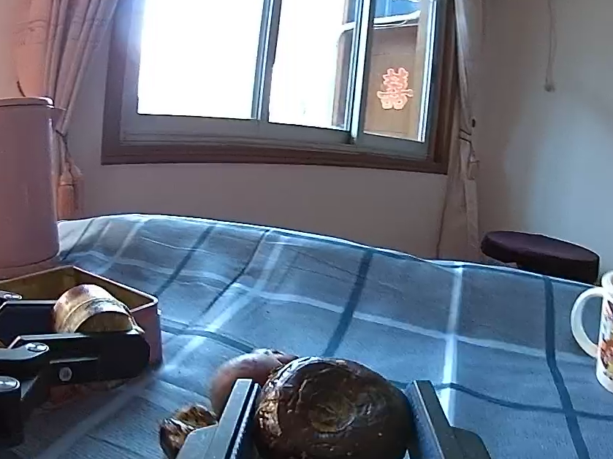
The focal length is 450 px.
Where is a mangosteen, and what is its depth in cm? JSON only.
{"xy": [330, 423], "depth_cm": 9.7}
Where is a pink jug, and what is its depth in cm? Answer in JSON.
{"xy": [9, 182], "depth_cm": 44.6}
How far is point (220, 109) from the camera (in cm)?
151.1
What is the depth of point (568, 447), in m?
0.261
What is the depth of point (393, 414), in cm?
10.1
